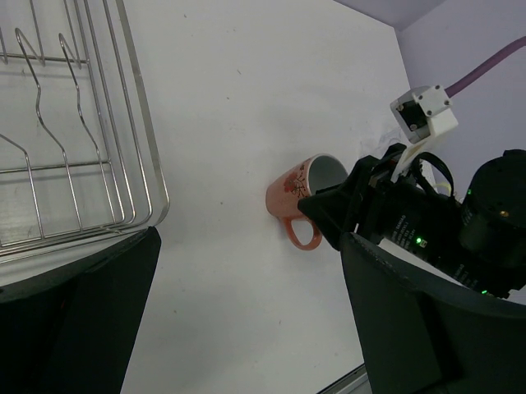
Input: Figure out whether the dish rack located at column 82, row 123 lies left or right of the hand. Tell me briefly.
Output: Easy: left.
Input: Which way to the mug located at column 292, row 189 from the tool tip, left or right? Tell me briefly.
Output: Right, judging by the image.
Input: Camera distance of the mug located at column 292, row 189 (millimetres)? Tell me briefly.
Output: It's about 399 mm away.
